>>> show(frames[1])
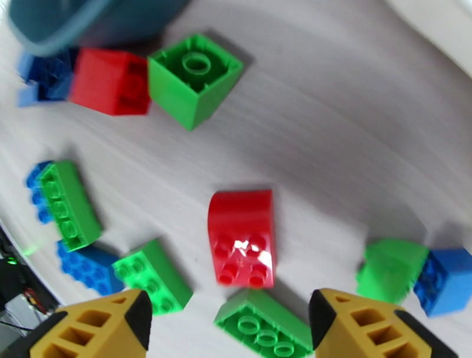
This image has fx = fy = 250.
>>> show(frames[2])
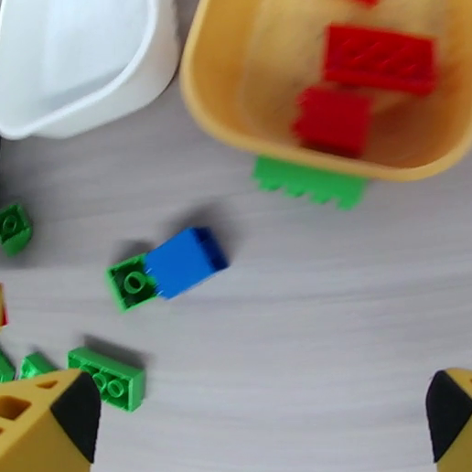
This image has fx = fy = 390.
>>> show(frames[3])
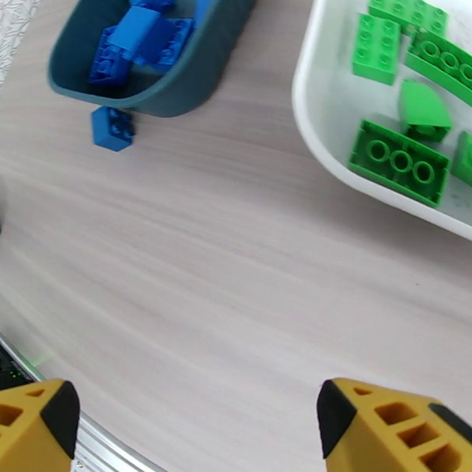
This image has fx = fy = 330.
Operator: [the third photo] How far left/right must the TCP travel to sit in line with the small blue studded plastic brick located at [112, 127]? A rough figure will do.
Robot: Left by 3 inches.
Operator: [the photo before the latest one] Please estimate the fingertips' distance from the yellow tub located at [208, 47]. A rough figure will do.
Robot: 7 inches.
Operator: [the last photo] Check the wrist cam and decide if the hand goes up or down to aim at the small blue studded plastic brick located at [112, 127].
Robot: Up.
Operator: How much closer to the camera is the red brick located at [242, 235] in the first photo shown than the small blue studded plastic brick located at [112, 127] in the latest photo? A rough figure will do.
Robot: 5 inches.
